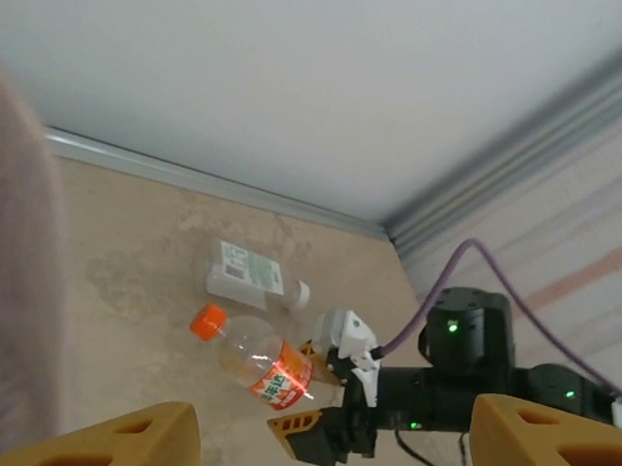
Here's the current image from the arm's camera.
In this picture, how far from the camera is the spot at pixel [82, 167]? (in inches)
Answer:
Somewhere near 22.2 in.
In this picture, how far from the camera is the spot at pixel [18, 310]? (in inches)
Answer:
Somewhere near 5.6 in.
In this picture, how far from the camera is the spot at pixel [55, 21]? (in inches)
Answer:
Somewhere near 20.8 in.
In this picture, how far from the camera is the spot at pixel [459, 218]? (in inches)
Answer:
Somewhere near 39.8 in.
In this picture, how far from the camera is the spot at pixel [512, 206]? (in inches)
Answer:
Somewhere near 37.1 in.
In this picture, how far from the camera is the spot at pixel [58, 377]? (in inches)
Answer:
Somewhere near 5.1 in.
